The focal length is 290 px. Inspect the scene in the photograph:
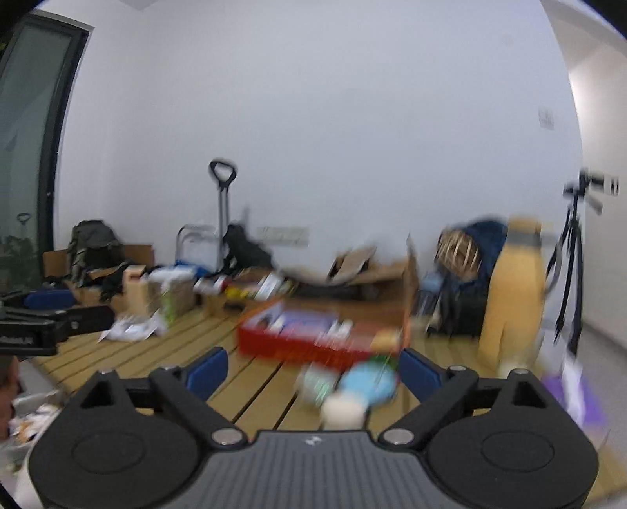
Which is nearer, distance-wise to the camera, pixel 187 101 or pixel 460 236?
pixel 460 236

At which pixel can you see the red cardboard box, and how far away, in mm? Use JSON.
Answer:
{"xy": [309, 348], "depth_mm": 510}

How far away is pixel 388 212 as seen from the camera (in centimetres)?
120.6

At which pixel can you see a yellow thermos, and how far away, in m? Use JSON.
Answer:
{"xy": [513, 301], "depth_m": 0.483}

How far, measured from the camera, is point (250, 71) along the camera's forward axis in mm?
1219

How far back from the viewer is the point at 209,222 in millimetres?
1440

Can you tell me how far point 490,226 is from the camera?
951mm

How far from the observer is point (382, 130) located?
3.737 ft

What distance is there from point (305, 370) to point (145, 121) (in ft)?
6.107

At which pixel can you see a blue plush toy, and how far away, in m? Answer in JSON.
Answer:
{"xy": [368, 383], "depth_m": 0.419}

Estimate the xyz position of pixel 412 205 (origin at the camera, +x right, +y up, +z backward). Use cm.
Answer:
(42.0, 33.2, -117.1)

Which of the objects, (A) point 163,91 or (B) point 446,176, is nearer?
(B) point 446,176

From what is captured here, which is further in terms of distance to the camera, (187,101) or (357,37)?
(187,101)

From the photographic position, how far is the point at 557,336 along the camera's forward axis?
2.761ft

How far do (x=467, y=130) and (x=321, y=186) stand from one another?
2.390 ft

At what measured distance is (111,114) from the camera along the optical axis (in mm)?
1469

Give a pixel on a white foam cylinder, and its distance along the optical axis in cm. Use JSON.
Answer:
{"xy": [343, 412], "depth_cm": 35.7}

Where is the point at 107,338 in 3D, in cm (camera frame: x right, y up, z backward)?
(-51.6, -13.8, -58.5)

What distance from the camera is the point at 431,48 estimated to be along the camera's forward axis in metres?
0.974

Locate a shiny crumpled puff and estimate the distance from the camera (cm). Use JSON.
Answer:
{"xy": [317, 385], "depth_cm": 40.8}

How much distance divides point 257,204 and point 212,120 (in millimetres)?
565

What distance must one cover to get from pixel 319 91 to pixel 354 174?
45.7 cm
